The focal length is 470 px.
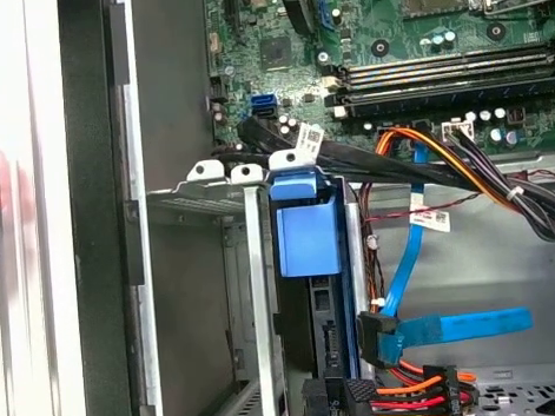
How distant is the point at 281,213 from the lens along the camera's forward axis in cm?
17.5

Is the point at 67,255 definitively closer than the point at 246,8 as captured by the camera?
No

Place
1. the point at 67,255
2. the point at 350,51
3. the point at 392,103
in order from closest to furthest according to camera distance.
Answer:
1. the point at 392,103
2. the point at 350,51
3. the point at 67,255

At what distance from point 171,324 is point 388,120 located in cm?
18.3

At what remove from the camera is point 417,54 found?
307mm

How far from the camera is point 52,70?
386 millimetres

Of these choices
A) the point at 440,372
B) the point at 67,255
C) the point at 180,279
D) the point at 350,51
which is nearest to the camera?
the point at 440,372

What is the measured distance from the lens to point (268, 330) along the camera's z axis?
0.178 metres

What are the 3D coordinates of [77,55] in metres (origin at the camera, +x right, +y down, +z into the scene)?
(-0.075, -0.057, 0.180)

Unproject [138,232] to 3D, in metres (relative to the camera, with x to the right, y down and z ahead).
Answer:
(-0.052, 0.009, 0.178)

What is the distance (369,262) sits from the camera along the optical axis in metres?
0.251

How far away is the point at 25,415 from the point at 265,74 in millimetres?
324

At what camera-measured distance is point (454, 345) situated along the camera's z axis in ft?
1.011

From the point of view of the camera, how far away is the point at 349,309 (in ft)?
0.587

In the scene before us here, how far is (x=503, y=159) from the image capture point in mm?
295

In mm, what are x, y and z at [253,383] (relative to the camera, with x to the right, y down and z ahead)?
(-15, 112, 295)

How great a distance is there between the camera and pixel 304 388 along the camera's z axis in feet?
0.513

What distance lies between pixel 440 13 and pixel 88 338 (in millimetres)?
282

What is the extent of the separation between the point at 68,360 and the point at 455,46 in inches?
14.35

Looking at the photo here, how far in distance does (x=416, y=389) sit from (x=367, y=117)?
18.7 cm

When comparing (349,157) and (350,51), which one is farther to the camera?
(350,51)

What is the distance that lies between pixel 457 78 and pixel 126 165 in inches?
8.52

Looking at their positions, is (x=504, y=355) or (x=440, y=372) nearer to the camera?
(x=440, y=372)
